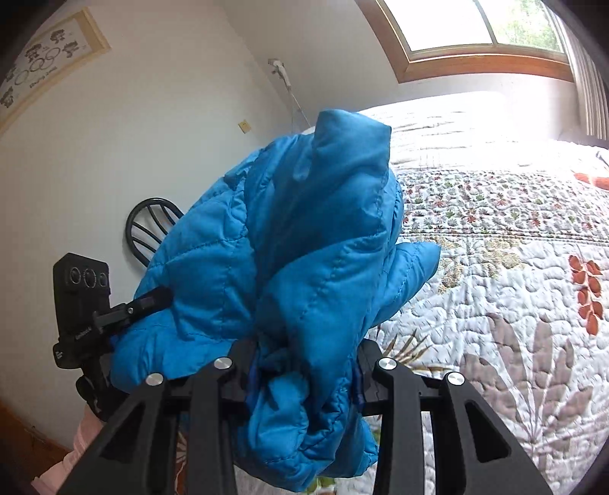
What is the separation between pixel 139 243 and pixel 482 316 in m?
1.272

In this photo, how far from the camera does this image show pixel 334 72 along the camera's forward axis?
1.268m

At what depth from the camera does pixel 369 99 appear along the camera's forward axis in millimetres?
1351

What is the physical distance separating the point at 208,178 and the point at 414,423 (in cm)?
147.7

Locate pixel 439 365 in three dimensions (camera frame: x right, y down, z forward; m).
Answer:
(0.122, 0.095, 0.169)

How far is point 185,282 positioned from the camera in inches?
5.79

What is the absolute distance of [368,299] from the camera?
0.285 ft

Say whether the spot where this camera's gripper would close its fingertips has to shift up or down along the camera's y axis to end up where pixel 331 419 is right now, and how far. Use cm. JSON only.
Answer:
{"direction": "down", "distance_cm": 2.6}

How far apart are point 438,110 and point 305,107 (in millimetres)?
1306

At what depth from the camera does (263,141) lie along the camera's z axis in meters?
1.568

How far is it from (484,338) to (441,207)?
0.198 m

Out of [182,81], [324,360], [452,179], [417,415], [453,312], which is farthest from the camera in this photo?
[182,81]

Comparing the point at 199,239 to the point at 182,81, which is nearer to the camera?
the point at 199,239

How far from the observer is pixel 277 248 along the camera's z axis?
0.353 ft

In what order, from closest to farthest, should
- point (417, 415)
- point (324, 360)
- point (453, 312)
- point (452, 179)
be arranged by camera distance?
1. point (417, 415)
2. point (324, 360)
3. point (453, 312)
4. point (452, 179)

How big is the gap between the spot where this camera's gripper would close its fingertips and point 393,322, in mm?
136

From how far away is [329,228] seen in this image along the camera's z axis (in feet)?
0.302

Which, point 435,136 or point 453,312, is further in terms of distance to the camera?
point 435,136

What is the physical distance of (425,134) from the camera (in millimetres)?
467

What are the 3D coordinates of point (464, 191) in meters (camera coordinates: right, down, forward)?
(0.240, -0.103, 0.280)

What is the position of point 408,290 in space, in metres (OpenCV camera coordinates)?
(0.058, 0.017, 0.121)

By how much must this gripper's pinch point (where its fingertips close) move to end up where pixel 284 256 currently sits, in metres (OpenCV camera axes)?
(-0.010, -0.038, -0.026)

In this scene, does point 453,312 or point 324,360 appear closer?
point 324,360

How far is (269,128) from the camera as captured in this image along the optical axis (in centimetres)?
159.6

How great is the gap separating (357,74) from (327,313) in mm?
1787

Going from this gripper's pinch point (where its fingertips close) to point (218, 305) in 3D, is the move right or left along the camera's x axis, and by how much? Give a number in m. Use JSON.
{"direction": "left", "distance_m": 0.055}

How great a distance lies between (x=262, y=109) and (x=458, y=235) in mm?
1784
